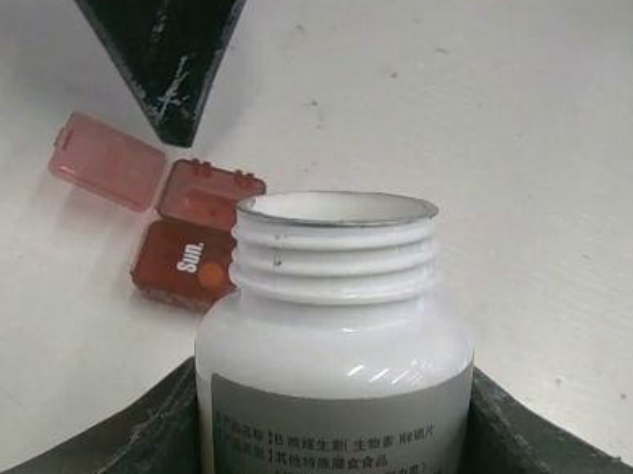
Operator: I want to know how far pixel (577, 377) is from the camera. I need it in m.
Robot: Around 0.261 metres.
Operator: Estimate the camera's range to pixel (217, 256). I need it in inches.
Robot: Maybe 9.6 inches.
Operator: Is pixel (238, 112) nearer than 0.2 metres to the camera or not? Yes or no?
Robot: No
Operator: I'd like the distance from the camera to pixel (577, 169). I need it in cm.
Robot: It's about 30.3 centimetres away.
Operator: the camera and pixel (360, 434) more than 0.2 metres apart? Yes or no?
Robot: No
